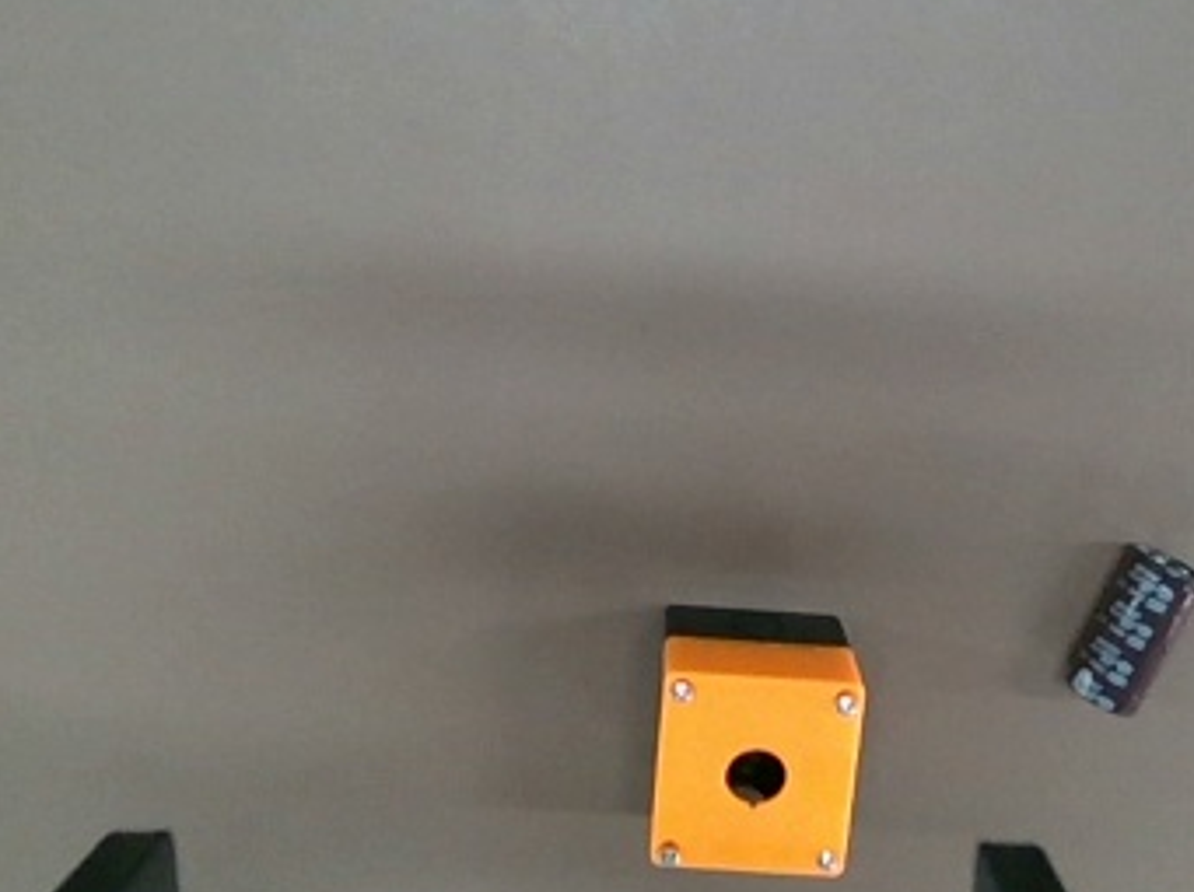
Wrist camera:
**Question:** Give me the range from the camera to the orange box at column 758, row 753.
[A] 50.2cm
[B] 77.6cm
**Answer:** A

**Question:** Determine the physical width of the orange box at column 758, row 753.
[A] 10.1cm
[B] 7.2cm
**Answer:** B

